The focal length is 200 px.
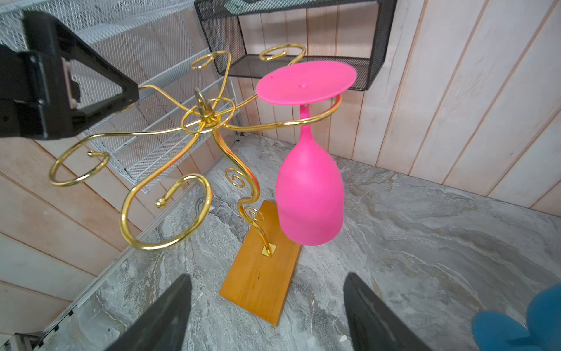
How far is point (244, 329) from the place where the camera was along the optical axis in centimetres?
34.2

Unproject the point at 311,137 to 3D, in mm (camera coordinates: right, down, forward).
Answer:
(41, -30, 184)

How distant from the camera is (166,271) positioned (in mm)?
439

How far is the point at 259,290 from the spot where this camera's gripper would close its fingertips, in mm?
307

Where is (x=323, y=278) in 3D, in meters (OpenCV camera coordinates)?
(0.107, 0.187, 0.368)

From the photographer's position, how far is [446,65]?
0.346 meters

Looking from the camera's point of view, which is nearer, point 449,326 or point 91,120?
point 91,120

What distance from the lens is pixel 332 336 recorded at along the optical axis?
0.311m

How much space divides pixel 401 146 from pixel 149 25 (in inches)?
25.54

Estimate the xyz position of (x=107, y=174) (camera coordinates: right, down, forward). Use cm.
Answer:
(-38.5, 0.5, 47.3)

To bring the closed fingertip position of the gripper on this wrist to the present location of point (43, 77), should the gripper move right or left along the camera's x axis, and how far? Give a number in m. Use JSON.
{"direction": "left", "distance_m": 0.125}

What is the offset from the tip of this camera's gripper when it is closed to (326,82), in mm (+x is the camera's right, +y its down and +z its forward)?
(45, -112, 48)

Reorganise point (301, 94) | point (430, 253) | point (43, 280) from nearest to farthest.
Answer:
1. point (301, 94)
2. point (430, 253)
3. point (43, 280)

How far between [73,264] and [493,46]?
0.920m

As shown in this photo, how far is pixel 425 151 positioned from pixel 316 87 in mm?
455

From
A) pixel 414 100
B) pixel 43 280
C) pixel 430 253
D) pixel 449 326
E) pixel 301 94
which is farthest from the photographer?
pixel 43 280

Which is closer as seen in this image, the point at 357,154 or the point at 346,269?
the point at 346,269

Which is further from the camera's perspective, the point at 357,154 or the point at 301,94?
the point at 357,154

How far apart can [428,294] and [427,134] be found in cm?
29.9

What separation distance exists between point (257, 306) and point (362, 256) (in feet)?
0.710

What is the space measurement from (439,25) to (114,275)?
2.612 ft

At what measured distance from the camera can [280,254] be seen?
15.54 inches

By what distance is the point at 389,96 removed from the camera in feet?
1.394

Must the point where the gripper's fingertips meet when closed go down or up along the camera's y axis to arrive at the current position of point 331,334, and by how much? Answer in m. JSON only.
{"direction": "down", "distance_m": 0.193}

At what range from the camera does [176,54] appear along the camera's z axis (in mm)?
516

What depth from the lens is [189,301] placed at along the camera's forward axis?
0.301 ft

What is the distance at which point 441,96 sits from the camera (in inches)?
14.77
